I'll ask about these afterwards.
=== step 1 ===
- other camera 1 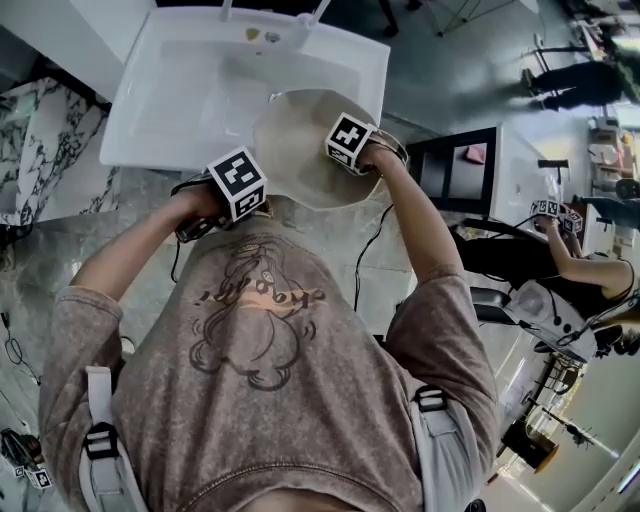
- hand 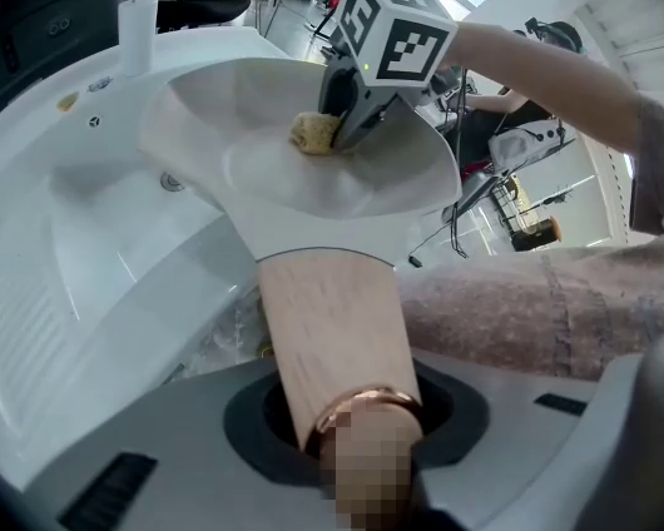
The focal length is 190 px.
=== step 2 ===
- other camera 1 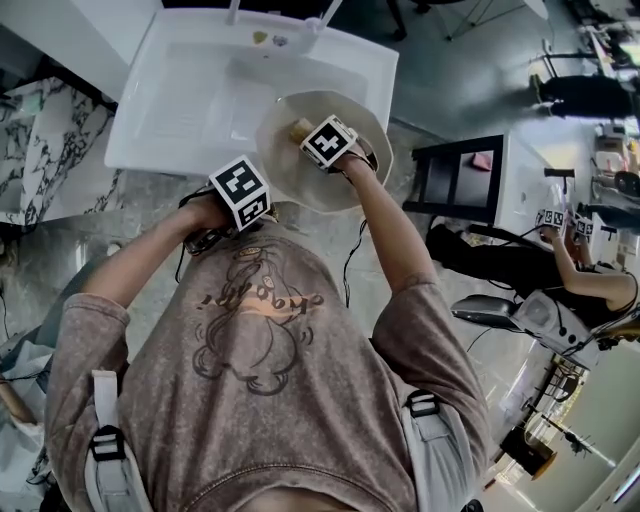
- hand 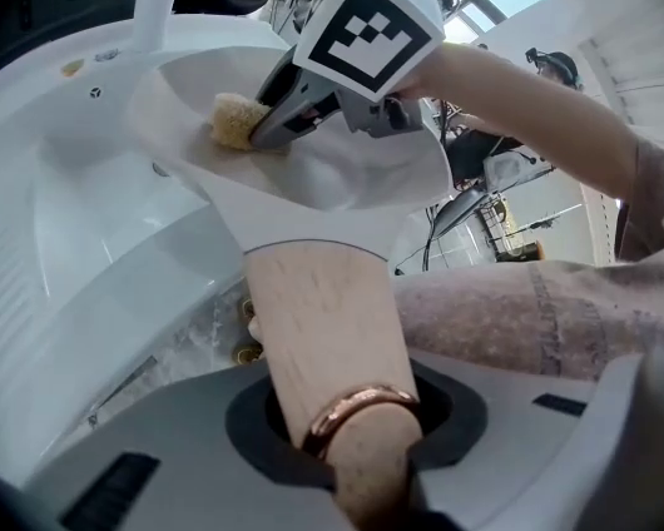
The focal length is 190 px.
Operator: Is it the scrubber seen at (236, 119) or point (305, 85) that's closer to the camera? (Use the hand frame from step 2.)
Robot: Point (305, 85).
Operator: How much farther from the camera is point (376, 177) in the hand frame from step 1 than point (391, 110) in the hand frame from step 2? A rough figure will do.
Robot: 0.10 m.
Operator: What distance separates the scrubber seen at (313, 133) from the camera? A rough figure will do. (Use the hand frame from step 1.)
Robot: 0.20 m.
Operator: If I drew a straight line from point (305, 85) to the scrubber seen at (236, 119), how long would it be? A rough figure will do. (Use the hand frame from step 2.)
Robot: 0.08 m.
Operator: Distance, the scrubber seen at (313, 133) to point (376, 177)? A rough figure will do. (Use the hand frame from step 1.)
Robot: 0.10 m.
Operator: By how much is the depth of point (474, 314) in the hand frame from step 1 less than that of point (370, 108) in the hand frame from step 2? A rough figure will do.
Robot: 0.03 m.
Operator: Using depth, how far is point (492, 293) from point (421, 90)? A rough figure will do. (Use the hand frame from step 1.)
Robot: 0.19 m.
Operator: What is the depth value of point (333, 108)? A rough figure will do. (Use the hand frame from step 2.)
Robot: 0.14 m.
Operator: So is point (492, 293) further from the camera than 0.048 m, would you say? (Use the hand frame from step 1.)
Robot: Yes.
